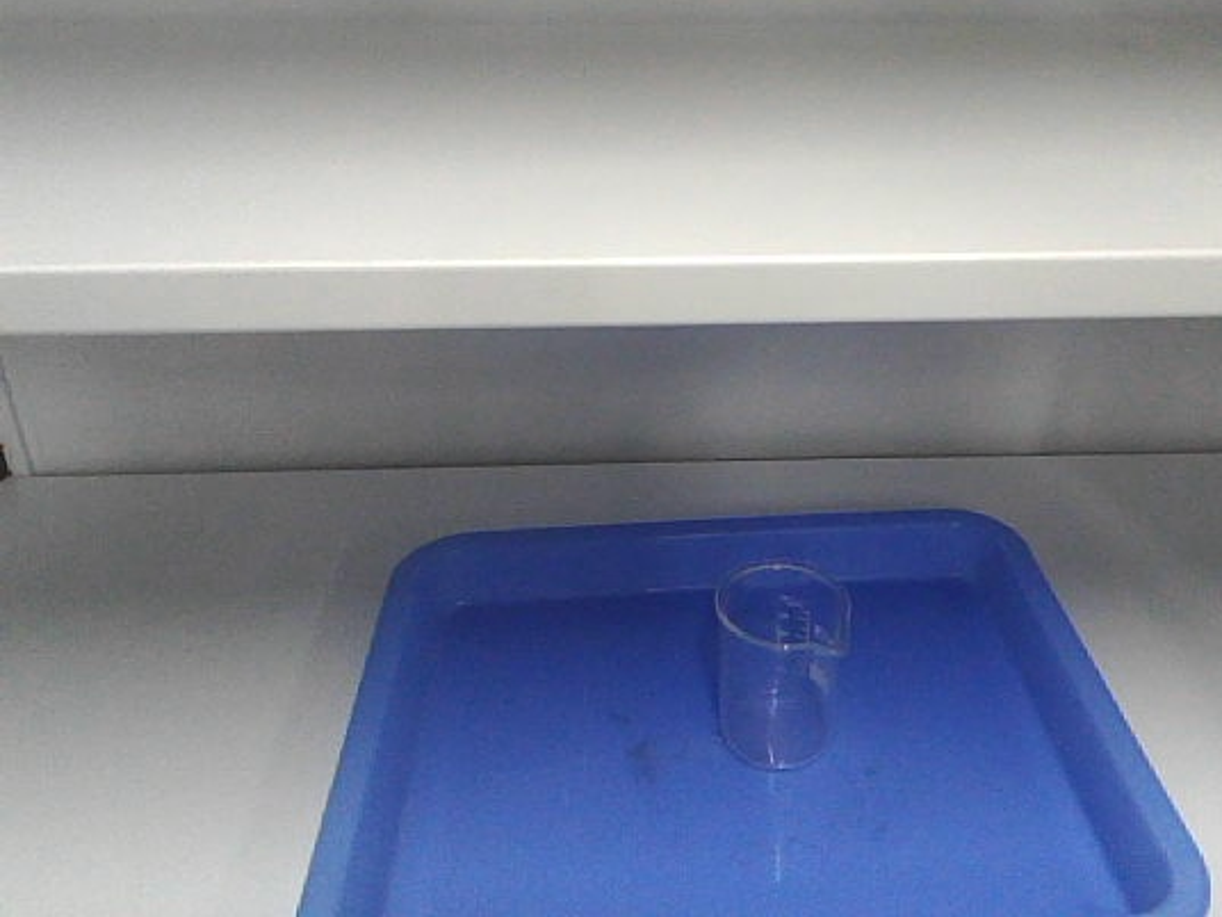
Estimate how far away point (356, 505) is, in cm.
68.2
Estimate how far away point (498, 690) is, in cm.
53.9
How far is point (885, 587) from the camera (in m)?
0.610
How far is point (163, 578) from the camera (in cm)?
62.0
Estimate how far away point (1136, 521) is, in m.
0.675
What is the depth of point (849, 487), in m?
0.702
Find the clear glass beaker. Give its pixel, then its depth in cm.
(776, 683), 53.1 cm
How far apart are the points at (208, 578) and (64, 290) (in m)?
0.378
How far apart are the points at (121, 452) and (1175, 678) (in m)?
0.638
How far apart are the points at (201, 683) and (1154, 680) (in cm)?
46.6
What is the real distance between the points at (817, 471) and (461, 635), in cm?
25.3
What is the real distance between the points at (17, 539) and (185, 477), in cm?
9.8
